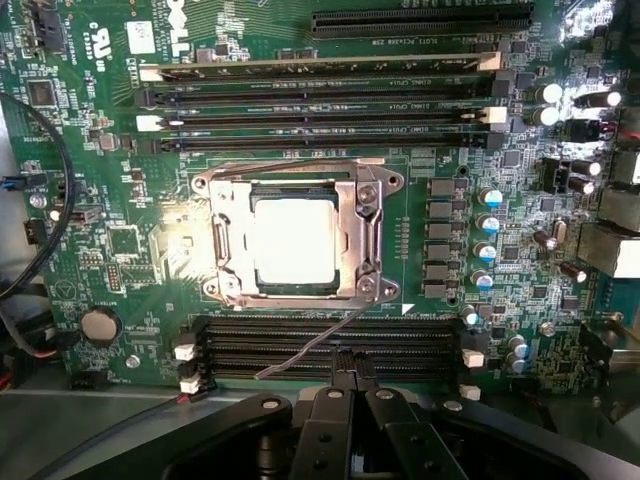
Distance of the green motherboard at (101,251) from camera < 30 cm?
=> Yep
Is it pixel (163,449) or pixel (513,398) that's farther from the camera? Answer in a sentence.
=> In this photo, of pixel (163,449) and pixel (513,398), the more distant one is pixel (513,398).
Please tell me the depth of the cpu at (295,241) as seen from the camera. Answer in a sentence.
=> From where the picture was taken, the cpu at (295,241) is about 19.1 cm away.
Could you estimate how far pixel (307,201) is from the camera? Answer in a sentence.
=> Pixel (307,201) has a depth from the camera of 18.6 cm.
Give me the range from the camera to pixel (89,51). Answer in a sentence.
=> Relative to the camera, pixel (89,51) sits at a depth of 18.0 cm.
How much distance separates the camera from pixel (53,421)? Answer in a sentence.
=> The range from the camera to pixel (53,421) is 20.8 cm.
